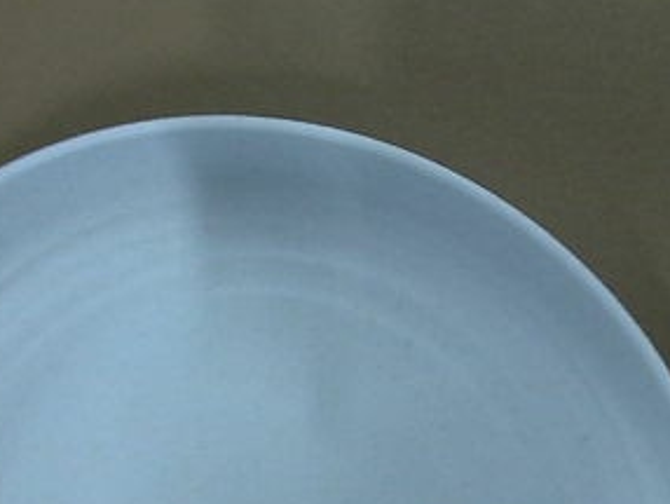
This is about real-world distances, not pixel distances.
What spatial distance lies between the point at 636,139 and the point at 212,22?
107mm

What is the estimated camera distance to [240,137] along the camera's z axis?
0.807 feet

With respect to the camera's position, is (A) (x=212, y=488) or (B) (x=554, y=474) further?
(A) (x=212, y=488)

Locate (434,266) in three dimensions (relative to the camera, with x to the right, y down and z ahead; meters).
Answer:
(0.023, 0.003, 0.249)

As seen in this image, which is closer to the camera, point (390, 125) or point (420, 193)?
point (420, 193)

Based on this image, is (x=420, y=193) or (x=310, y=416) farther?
(x=310, y=416)

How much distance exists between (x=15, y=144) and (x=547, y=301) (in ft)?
0.46

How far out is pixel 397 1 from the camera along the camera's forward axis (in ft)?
0.86

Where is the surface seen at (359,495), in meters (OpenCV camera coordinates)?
(0.006, 0.059, 0.262)

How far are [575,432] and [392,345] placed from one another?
48 millimetres

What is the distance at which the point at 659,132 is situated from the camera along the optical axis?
24.9cm

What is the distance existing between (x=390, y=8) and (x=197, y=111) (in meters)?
0.05

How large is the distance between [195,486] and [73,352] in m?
0.04

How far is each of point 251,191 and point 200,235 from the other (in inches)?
0.73

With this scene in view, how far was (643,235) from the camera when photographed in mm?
251

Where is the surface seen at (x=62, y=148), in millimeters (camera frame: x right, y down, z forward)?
(-60, -23, 250)

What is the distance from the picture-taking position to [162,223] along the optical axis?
0.26 meters

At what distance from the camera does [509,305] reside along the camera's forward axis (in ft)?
0.80

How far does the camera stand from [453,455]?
0.26 metres

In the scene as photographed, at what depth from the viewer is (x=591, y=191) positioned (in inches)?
9.98

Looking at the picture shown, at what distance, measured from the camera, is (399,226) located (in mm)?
248
